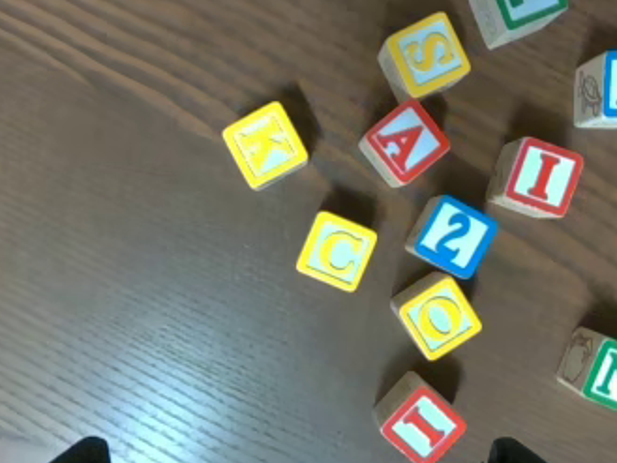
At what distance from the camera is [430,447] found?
0.28m

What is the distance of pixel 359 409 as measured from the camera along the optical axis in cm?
31.1

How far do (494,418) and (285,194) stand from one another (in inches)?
6.20

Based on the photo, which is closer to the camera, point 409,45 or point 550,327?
point 409,45

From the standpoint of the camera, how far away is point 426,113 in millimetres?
309

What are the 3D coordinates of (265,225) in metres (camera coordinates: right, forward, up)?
(-0.022, 0.308, 0.003)

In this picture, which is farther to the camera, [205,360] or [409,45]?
[205,360]

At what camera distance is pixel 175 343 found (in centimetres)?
30.9

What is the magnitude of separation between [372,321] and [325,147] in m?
0.09

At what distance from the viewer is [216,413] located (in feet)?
1.02

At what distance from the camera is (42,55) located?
305 mm

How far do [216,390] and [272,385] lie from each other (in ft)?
0.10

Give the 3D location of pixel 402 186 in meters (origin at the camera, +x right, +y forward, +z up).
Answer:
(0.047, 0.309, 0.022)

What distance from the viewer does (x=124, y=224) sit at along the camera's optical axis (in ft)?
1.01

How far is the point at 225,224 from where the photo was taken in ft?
1.01

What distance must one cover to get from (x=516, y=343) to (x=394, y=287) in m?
0.07

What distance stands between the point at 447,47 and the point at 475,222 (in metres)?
0.08

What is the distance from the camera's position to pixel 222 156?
1.008 ft

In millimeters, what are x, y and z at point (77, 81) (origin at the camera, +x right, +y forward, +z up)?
(-116, 305, 75)

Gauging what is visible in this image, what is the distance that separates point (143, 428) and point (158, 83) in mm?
176
